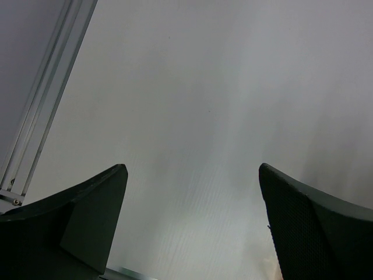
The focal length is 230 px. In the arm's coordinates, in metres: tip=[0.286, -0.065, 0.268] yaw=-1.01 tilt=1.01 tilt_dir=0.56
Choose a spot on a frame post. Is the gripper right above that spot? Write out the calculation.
Frame post: at (43, 111)
Spot straight below the gripper: (191, 171)
Error right in the image ~ -0.282 m
Error up in the image ~ 0.115 m
Image right, in the arm's axes = (cos(yaw), sin(yaw)) = (cos(-1.01), sin(-1.01)) = (0.532, -0.847)
Image up, in the arm's axes = (-sin(yaw), cos(yaw)) = (0.847, 0.532)
Move = error right * image right + error up * image up = -0.282 * (0.532, -0.847) + 0.115 * (0.847, 0.532) = (-0.053, 0.300) m
New position = tip + move = (0.286, -0.065) + (-0.053, 0.300) = (0.233, 0.235) m
Length of the move = sqrt((-0.053)**2 + 0.300**2) = 0.305 m
Lined up (within 0.02 m)? 0.305 >= 0.02, so no
